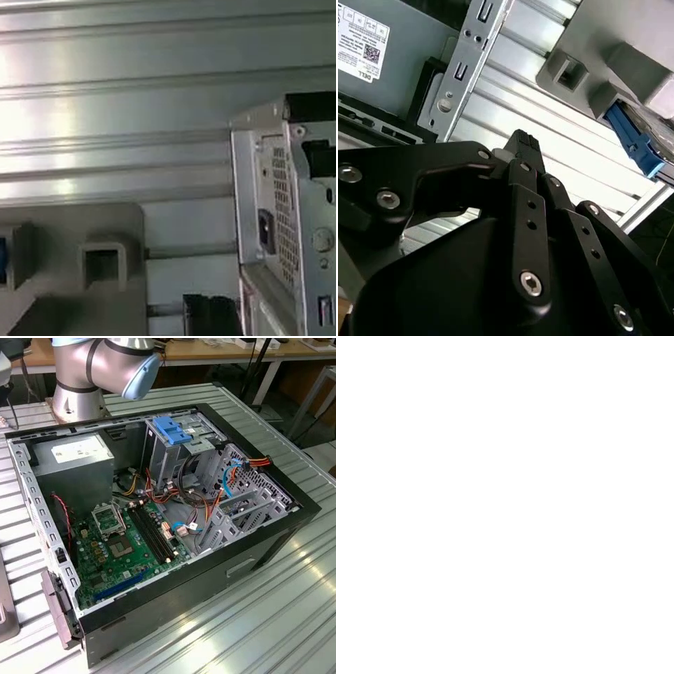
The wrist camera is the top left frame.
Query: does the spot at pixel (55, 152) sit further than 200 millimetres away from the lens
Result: yes
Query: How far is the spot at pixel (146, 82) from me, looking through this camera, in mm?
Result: 375 millimetres
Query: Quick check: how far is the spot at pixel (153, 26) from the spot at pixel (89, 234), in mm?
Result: 153 millimetres
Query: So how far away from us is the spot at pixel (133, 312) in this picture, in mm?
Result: 375 millimetres
